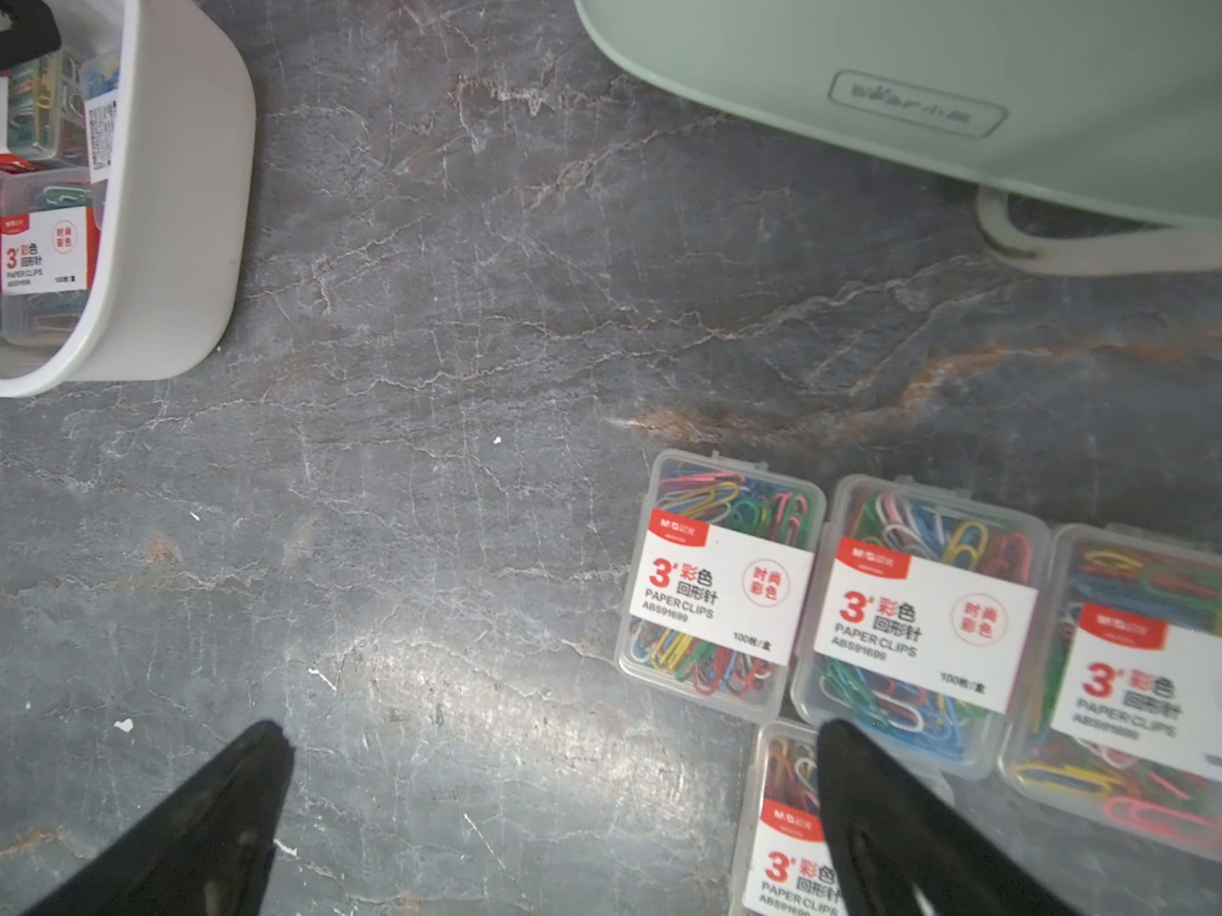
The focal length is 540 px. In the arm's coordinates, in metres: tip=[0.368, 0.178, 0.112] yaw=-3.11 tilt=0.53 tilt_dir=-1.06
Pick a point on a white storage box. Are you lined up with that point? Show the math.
White storage box: pixel (175, 216)
Where the gripper would land: (622, 603)
Error right in the image ≈ -0.156 m
Error up in the image ≈ 0.123 m
Image right, in the arm's axes = (cos(yaw), sin(yaw)) = (cos(-3.11), sin(-3.11)) = (-1.000, -0.032)
Image up, in the arm's axes = (-sin(yaw), cos(yaw)) = (0.032, -1.000)
Move = error right × image right + error up × image up = -0.156 × (-1.000, -0.032) + 0.123 × (0.032, -1.000) = (0.160, -0.118) m
Goal = tip + move = (0.368, 0.178) + (0.160, -0.118) = (0.528, 0.060) m
Length of the move = √(0.160² + (-0.118)²) = 0.199 m
Lined up (within 0.02 m)? 0.199 ≥ 0.02, so no
